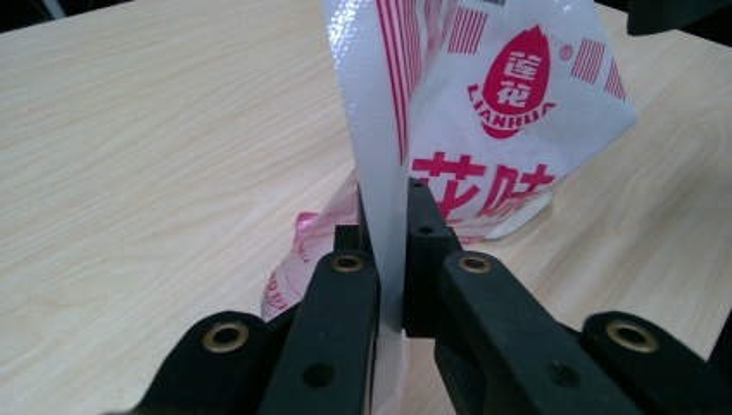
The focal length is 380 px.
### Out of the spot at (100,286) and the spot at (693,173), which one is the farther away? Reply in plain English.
Of the spot at (100,286) and the spot at (693,173), the more distant from the viewpoint is the spot at (693,173).

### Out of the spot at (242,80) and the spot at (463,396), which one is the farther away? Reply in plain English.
Of the spot at (242,80) and the spot at (463,396), the more distant from the viewpoint is the spot at (242,80).

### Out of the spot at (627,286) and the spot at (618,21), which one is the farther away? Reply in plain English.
Of the spot at (627,286) and the spot at (618,21), the more distant from the viewpoint is the spot at (618,21).

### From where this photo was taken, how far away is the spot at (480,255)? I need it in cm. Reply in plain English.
From the viewpoint of this photo, the spot at (480,255) is 7.8 cm away.

